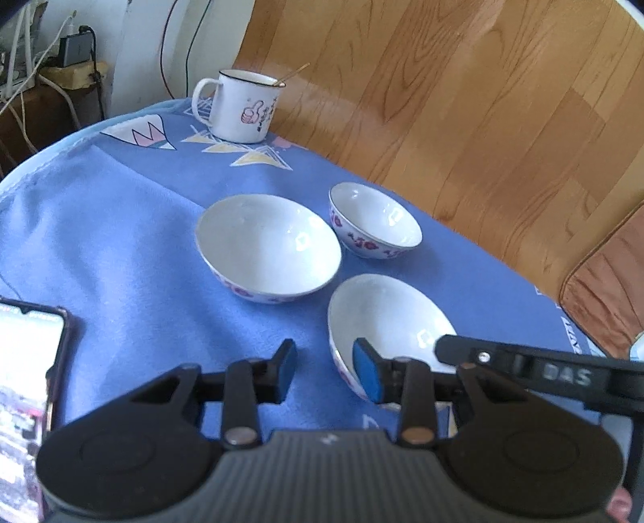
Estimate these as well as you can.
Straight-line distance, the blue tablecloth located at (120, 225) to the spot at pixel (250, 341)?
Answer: around 13.0 cm
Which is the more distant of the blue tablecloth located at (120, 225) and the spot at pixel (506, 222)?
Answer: the spot at pixel (506, 222)
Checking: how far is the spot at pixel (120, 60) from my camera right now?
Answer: around 30.2 cm
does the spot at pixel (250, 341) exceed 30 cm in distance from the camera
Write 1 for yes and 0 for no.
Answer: 0
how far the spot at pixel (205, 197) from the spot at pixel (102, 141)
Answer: around 15.2 cm
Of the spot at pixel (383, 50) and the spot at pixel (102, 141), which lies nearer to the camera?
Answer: the spot at pixel (102, 141)
